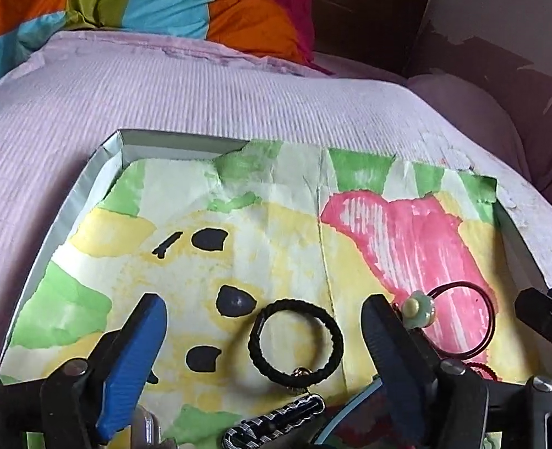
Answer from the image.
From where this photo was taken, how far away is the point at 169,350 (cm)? 16.0 centimeters
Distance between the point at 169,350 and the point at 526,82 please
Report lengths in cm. 126.0 centimeters
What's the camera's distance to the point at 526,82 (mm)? 845 millimeters
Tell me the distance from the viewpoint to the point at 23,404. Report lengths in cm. 5.8 centimeters
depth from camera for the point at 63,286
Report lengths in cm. 15.2 centimeters
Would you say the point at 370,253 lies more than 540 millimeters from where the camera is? no
